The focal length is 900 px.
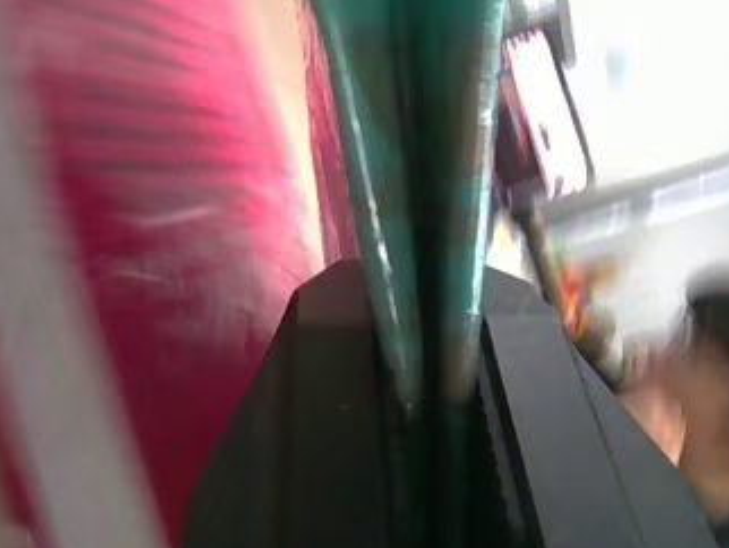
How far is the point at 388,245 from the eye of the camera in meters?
0.066

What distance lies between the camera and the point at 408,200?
0.065 meters

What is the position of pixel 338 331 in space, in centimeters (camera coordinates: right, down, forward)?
(-0.2, 0.5, 7.4)

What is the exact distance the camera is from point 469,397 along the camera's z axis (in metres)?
0.070

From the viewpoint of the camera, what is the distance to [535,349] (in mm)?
72

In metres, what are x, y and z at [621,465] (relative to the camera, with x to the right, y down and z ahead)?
(0.018, 0.014, 0.065)

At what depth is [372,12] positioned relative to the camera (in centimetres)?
6.4

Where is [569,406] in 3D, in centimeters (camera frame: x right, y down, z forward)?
(1.5, 1.0, 6.8)

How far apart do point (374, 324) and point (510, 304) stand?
1.4 centimetres

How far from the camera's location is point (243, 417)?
0.067 meters

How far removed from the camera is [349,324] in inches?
2.96

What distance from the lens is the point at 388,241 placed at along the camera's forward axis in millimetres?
66

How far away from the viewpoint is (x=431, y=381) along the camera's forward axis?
0.225 ft
